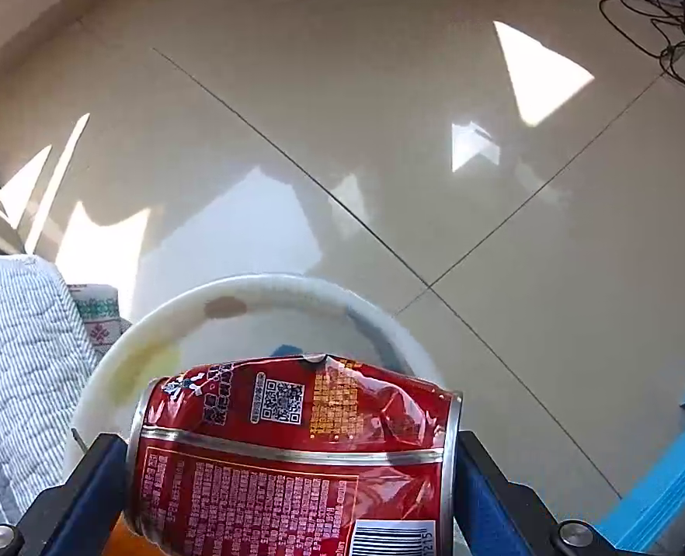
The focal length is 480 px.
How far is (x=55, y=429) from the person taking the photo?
0.839 feet

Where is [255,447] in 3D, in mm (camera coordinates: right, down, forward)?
(-18, 36, 96)

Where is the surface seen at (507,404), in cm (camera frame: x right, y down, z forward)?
(17.7, 13.0, 47.3)

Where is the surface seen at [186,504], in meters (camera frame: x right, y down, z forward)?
(-0.033, 0.048, 0.090)

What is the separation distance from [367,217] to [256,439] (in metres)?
0.528

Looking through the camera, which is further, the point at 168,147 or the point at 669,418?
the point at 168,147

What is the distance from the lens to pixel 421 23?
2.571ft

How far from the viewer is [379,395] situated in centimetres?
10.3

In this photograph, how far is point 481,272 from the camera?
1.794 feet

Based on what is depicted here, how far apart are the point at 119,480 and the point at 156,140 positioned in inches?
30.89

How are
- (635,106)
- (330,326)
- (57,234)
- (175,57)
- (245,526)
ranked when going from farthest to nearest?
1. (175,57)
2. (57,234)
3. (635,106)
4. (330,326)
5. (245,526)

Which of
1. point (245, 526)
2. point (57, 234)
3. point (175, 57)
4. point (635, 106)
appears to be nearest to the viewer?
point (245, 526)

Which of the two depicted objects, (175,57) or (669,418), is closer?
(669,418)

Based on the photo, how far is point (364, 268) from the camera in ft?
1.897

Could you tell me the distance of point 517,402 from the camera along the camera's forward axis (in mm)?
473

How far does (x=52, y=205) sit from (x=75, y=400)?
630 millimetres

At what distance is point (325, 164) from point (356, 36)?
12.24 inches

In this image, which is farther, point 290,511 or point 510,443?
point 510,443

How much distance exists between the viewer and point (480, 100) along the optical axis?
672mm

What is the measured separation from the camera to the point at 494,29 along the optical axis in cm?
74.7

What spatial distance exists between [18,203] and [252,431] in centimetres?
94.8

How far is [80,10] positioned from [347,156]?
1.147 m

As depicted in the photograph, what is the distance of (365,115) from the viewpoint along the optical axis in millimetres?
696
